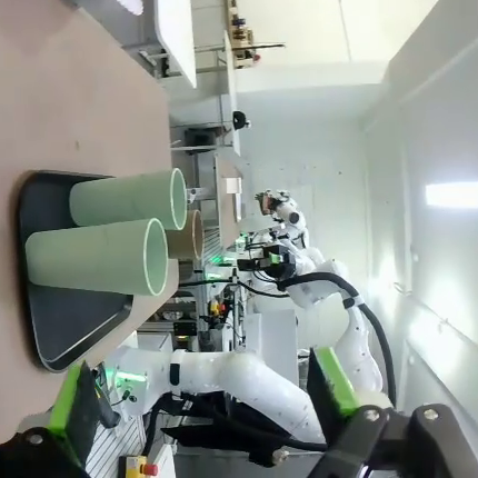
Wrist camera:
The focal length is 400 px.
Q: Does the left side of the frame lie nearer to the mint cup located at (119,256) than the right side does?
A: yes
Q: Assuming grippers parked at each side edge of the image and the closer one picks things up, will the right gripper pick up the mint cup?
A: no
